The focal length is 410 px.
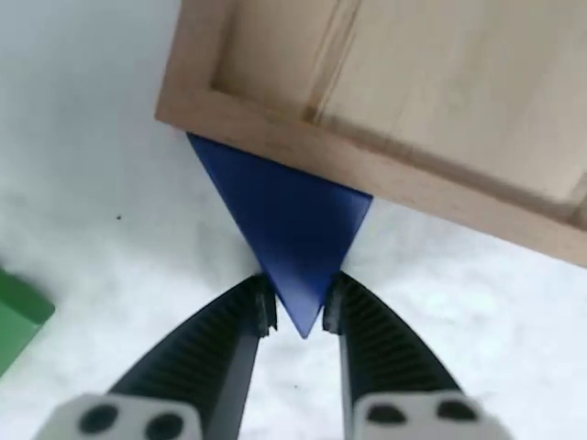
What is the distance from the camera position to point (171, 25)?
7.8 cm

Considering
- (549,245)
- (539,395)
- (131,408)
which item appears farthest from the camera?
(539,395)

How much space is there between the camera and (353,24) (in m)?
0.080

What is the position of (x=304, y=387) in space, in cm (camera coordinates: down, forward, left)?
(4.8, 11.8, 0.0)

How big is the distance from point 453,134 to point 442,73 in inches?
0.51

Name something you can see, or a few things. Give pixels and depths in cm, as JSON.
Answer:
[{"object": "blue triangle", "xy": [285, 215], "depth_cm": 9.5}]

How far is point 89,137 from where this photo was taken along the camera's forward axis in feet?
0.287

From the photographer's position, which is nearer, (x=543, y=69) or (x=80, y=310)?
(x=543, y=69)

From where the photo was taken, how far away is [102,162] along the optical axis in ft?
0.294

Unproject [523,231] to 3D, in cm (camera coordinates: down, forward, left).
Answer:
(0.2, 9.3, -4.9)

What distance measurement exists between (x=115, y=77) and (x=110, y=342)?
0.067m

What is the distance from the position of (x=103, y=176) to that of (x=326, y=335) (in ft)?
0.223

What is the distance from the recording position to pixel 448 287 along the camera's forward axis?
10.4cm

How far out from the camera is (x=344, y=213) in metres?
0.095

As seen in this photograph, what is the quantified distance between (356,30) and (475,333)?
0.082 metres

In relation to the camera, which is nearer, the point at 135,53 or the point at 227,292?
the point at 135,53

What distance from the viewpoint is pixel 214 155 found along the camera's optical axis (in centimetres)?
8.6

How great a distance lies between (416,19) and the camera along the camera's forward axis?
79 mm
